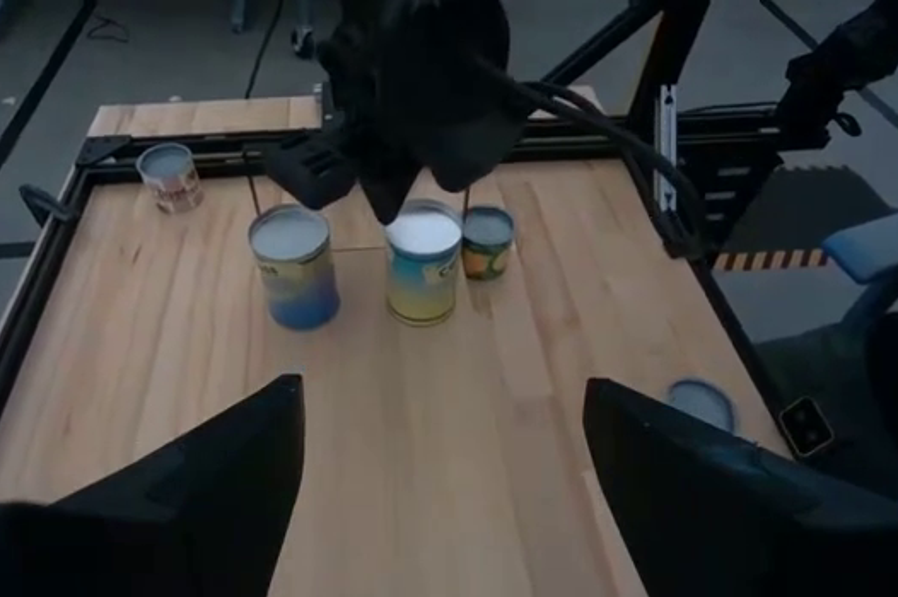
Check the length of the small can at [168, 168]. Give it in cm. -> roughly 8.6 cm
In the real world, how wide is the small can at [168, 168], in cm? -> roughly 5.6 cm
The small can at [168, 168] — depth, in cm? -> roughly 66.6 cm
